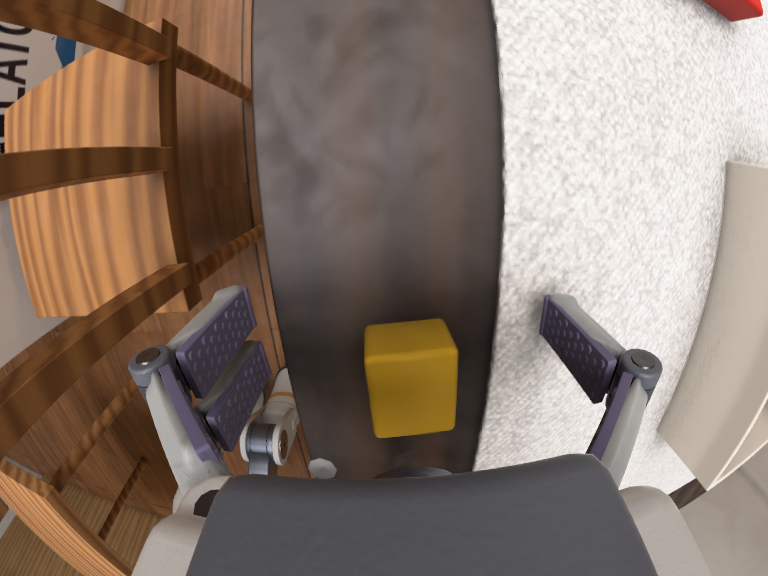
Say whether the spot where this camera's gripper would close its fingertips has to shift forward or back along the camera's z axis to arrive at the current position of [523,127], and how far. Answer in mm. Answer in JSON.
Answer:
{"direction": "back", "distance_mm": 18}

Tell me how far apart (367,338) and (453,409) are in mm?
47

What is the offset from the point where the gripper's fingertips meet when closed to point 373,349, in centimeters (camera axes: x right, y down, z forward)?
(-1.1, 0.9, -0.6)

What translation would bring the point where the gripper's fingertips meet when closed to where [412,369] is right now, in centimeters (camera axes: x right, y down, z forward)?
(0.4, 1.6, -1.0)

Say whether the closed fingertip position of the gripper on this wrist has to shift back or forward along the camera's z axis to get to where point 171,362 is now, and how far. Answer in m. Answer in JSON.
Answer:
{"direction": "back", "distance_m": 0.051}

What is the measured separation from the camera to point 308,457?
3.872 ft

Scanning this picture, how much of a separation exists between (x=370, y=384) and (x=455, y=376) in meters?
0.033

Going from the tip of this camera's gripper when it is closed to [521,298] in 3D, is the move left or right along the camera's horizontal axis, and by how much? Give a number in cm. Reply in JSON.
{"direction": "right", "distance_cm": 5.5}

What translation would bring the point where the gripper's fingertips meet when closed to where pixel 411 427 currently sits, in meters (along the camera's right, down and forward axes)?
(0.005, 0.045, 0.001)

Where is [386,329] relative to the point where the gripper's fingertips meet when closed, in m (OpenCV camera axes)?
(-0.006, 0.003, 0.008)

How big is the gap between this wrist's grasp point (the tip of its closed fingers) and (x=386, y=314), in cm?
1.6

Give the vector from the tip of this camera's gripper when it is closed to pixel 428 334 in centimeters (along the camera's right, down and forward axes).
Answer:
(1.1, 0.4, 0.1)

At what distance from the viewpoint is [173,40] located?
1.046 ft

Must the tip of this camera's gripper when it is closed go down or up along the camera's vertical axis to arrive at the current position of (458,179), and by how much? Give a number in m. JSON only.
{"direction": "up", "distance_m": 0.059}

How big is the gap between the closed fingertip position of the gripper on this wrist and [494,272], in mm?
49

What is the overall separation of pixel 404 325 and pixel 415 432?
0.047 m

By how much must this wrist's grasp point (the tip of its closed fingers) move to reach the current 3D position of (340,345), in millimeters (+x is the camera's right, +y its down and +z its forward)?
(-27, 12, 19)

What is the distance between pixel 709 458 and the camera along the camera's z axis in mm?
126

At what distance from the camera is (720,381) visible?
0.130 metres

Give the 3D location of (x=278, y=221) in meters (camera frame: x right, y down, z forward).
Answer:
(-0.043, -0.027, 0.130)
